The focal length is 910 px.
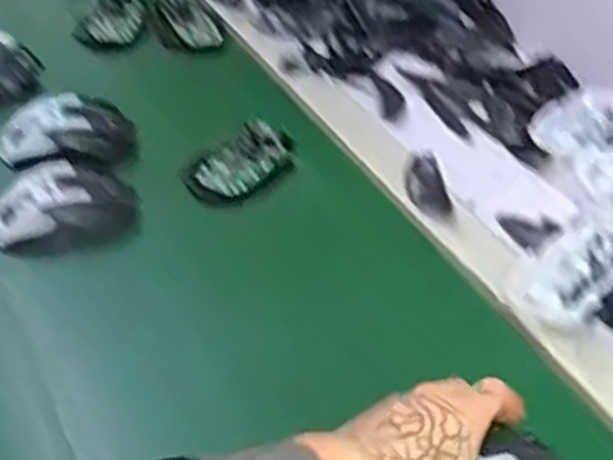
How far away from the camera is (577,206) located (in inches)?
31.49

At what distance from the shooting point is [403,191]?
0.80m

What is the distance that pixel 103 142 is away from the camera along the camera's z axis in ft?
2.73

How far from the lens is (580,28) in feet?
3.38

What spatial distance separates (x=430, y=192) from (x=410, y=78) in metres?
0.21

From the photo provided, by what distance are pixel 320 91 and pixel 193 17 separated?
0.21 m

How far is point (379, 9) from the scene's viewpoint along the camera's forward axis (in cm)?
105.2

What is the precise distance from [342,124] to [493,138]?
5.76 inches

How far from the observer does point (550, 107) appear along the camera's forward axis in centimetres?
89.8

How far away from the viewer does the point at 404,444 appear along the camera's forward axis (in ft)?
1.49

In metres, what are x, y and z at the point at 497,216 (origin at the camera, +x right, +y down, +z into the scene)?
(0.166, -0.010, 0.790)

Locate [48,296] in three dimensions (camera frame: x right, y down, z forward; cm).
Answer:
(-20.1, 5.4, 71.8)

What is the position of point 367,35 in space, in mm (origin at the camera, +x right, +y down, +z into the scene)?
(68, -208, 1026)

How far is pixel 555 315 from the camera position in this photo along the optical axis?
65.8 cm

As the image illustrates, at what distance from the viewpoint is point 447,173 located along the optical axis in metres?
0.84
